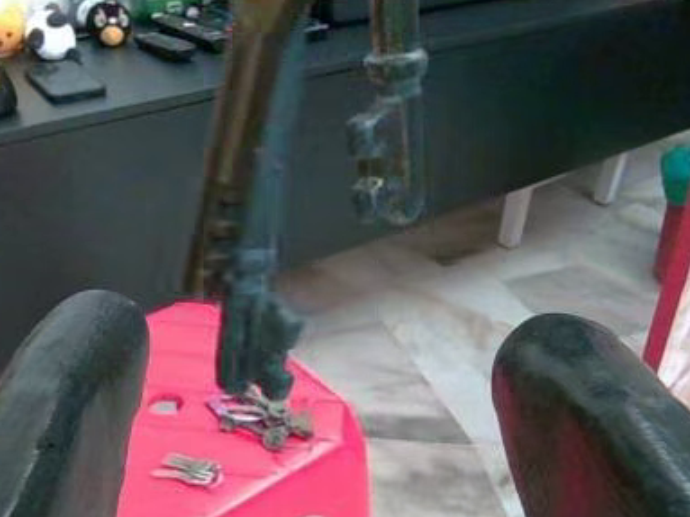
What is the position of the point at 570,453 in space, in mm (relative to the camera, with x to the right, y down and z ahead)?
(25, 22, 83)

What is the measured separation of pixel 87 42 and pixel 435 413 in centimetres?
82.9

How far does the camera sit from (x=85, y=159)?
0.896 m

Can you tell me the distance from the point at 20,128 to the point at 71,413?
85.9 cm

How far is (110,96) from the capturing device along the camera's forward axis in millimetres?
934

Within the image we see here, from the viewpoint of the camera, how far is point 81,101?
35.82 inches

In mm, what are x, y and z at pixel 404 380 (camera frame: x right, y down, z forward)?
(104, 221, 1315)

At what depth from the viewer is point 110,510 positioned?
82mm

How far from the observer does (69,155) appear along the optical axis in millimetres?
881

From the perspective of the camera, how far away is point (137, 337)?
0.105m

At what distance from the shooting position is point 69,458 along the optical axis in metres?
0.065

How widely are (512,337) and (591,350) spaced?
1.6cm

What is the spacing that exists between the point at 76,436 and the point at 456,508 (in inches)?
42.74

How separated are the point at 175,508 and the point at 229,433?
8.6cm

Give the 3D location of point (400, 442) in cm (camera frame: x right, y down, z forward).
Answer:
(8.9, 30.0, 118.4)

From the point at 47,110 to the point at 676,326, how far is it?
2.425 feet

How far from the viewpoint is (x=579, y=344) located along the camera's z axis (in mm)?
92

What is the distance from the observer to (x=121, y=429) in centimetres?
8.9
